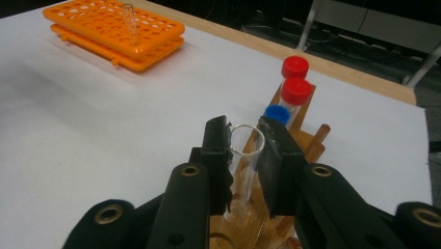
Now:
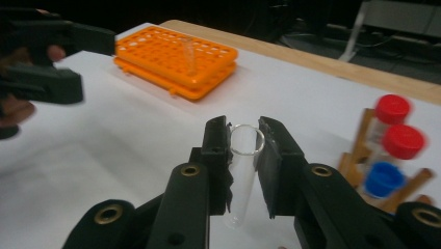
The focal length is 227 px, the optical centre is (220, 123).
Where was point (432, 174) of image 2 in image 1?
[329, 129]
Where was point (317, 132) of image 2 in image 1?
[253, 104]
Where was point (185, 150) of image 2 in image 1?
[124, 118]
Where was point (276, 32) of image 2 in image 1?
[236, 21]
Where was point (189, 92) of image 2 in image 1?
[132, 63]
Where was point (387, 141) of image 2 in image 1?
[283, 90]
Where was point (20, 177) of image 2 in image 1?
out of view
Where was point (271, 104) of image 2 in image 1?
[214, 78]
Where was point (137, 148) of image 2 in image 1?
[73, 116]
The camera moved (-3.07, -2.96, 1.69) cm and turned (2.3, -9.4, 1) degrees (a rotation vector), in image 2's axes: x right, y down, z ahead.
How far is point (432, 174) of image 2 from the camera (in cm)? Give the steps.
In image 1: (329, 129)
Lens distortion: small
With the camera's turn undone = (329, 129) rotated by (-2.3, 9.4, -1) degrees = (380, 137)
Parallax in x = 380 - 432 = -52 px
Pixels from centre = 380 - 220 = 160 px
Depth = (focal length × move right - pixels from centre × move ahead) / parallax = (227 × (-3.07) - 160 × 1.69) / (-52) = (-696.89 - 270.4) / (-52) = -967.29 / (-52) = 18.6 cm
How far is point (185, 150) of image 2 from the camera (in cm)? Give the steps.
In image 1: (124, 118)
Lens distortion: small
With the camera's turn undone = (124, 118) rotated by (-2.3, 9.4, -1) degrees = (165, 128)
Parallax in y = 128 - 150 = -22 px
Pixels from centre = 128 - 123 = 5 px
Depth = (focal length × move down - pixels from centre × move ahead) / parallax = (227 × (-2.96) - 5 × 1.69) / (-22) = (-671.92 - 8.45) / (-22) = -680.37 / (-22) = 30.9 cm
